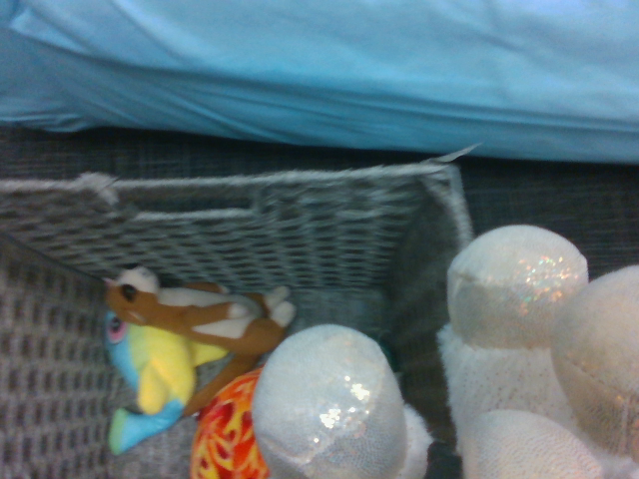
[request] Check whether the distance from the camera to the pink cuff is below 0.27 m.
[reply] No pink cuff in view, so I can't say.
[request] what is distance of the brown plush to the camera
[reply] about 0.620 m
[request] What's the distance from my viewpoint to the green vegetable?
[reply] I don't see a green vegetable.
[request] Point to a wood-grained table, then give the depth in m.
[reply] I don't see any wood-grained table in this image.
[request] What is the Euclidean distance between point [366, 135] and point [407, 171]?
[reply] about 0.184 m
